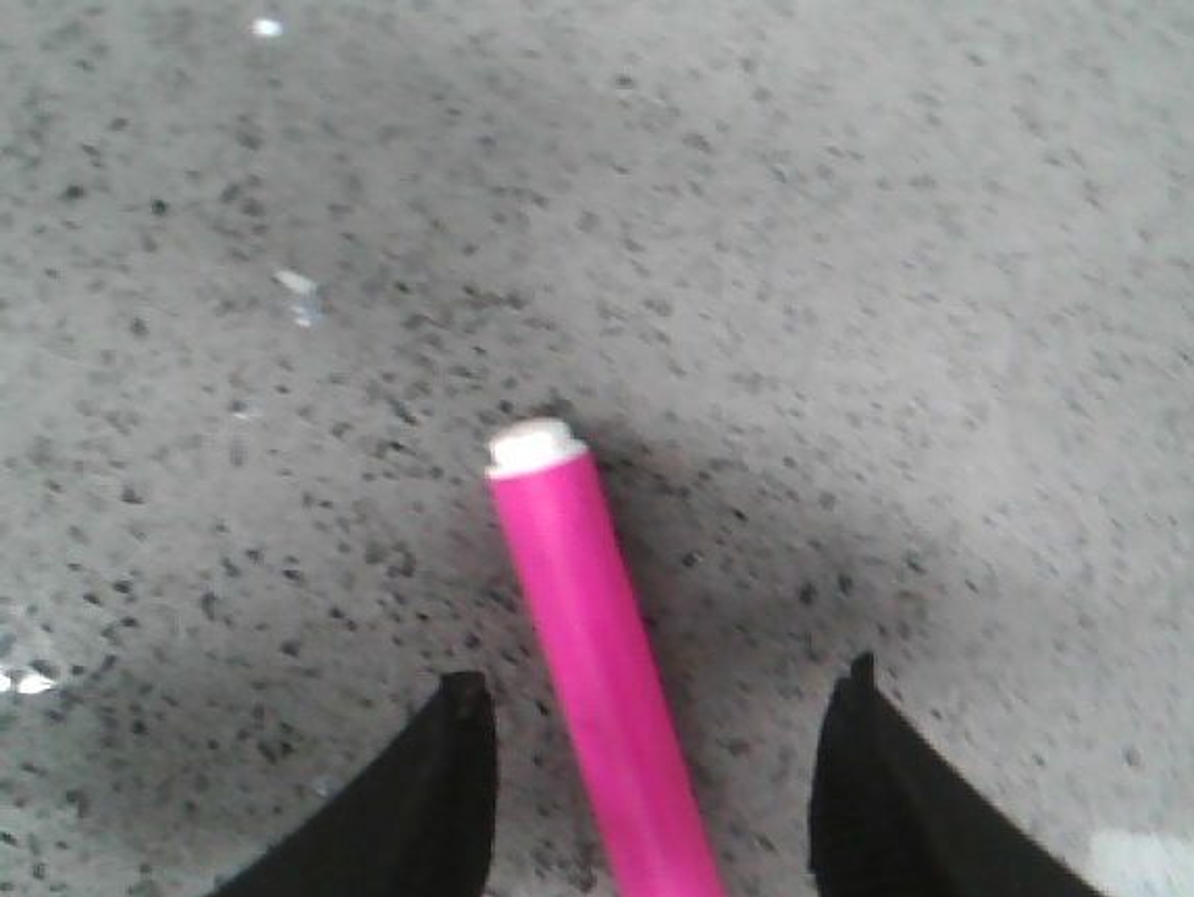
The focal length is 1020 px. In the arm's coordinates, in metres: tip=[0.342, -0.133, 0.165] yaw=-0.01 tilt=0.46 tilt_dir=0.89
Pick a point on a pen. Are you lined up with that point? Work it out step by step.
Pen: pixel (602, 685)
Spot straight below the gripper: (581, 677)
Gap right in the image ≈ 0.003 m
Gap up in the image ≈ -0.001 m
Image right, in the arm's axes = (cos(yaw), sin(yaw)) = (cos(-0.01), sin(-0.01)) = (1.000, -0.010)
Image up, in the arm's axes = (-sin(yaw), cos(yaw)) = (0.010, 1.000)
Move = gap right × image right + gap up × image up = 0.003 × (1.000, -0.010) + (-0.001) × (0.010, 1.000) = (0.003, -0.001) m
Goal = tip + move = (0.342, -0.133) + (0.003, -0.001) = (0.345, -0.134) m
Length of the move = √(0.003² + (-0.001)²) = 0.003 m
Lined up (within 0.02 m)? 0.003 < 0.02, so yes
